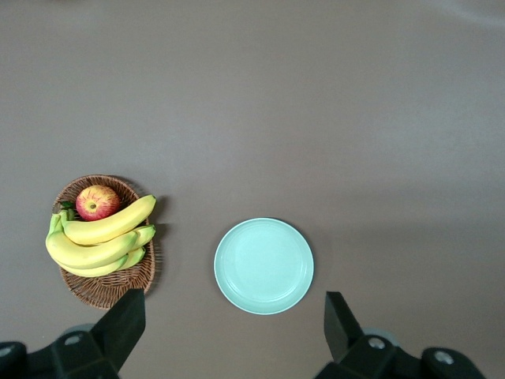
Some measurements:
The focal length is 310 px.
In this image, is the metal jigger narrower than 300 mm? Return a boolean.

I don't see a metal jigger.

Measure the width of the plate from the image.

Maybe 201 mm.

